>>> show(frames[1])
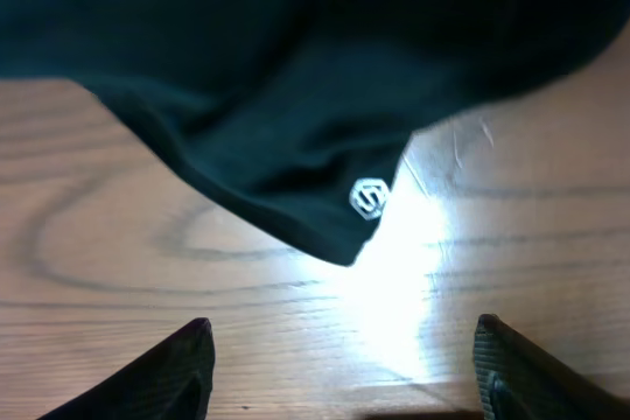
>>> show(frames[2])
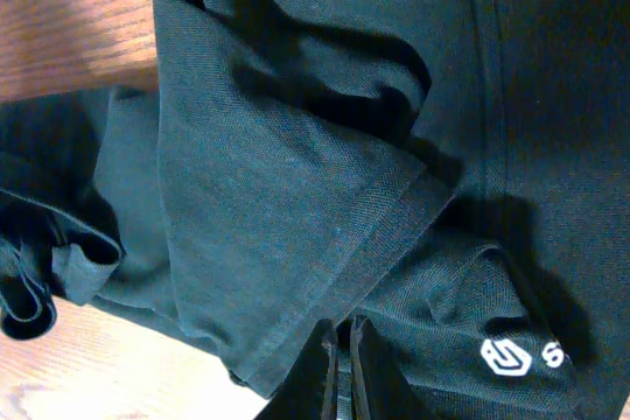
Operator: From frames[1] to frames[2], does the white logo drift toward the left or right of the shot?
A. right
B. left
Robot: A
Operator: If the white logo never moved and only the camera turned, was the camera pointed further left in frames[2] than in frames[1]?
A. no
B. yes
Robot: B
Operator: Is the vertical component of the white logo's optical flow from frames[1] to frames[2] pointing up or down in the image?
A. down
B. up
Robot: A
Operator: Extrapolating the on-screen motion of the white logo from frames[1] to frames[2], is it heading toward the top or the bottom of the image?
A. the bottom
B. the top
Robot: A
